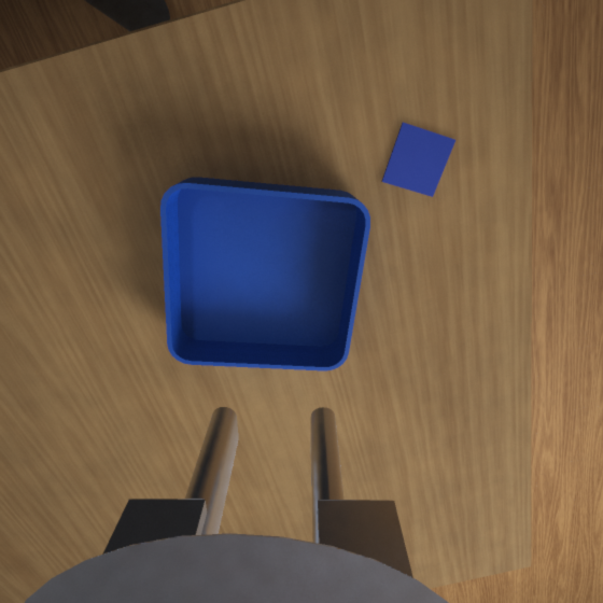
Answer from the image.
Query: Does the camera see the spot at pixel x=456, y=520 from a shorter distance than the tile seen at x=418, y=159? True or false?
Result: False.
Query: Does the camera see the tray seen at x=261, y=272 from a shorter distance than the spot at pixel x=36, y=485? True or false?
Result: True.
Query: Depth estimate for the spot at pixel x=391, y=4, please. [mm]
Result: 284 mm.
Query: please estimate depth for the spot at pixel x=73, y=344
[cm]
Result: 38.2 cm.
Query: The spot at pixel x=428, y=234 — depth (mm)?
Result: 358 mm.
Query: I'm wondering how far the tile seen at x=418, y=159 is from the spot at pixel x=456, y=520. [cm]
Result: 48.2 cm.
